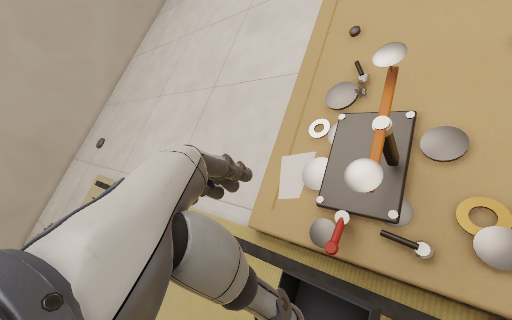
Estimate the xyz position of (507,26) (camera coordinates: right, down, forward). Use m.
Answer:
(0.495, -0.263, 0.467)

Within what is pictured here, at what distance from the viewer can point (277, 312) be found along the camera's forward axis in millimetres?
128

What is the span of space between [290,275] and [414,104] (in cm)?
43.6

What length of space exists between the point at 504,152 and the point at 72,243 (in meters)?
0.56

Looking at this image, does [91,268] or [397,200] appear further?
[397,200]

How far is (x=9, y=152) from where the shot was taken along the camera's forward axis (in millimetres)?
1598

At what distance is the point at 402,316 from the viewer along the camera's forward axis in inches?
16.05

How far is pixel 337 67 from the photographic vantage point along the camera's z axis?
66.8 cm

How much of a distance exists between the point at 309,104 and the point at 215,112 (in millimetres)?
485

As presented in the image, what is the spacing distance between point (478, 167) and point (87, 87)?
93.02 inches

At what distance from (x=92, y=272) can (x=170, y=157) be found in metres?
0.06

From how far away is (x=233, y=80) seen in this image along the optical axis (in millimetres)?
1050

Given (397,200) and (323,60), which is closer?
(397,200)

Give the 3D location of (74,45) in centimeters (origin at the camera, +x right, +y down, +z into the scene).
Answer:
(-138.8, -87.6, 181.5)

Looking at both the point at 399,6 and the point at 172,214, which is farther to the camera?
the point at 399,6

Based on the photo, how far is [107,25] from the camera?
1.97 m

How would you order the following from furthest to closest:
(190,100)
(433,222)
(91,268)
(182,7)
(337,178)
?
(182,7)
(190,100)
(337,178)
(433,222)
(91,268)

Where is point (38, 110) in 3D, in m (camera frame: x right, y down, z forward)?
(-1.549, -0.353, 1.690)

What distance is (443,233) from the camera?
1.284 feet

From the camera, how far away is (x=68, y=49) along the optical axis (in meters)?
1.79

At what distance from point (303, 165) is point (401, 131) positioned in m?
0.22

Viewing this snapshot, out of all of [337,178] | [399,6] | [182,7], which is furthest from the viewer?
[182,7]

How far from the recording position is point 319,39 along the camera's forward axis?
75.8cm
